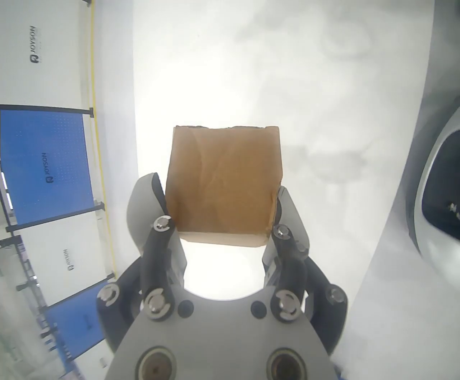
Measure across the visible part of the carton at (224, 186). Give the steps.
Real size ≈ 8.0 cm
Edge pixels: (165, 186), (279, 187)
Apparent size = √((279 - 165)² + (187 - 186)²) = 114 px
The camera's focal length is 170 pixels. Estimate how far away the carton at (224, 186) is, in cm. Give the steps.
Depth = focal length × real size / apparent size = 170 × 8.0 / 114 = 11.9 cm
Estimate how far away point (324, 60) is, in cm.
21.0
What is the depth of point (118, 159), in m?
2.29
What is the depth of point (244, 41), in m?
0.27
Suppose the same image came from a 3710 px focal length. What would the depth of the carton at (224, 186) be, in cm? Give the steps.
Depth = focal length × real size / apparent size = 3710 × 8.0 / 114 = 260.4 cm
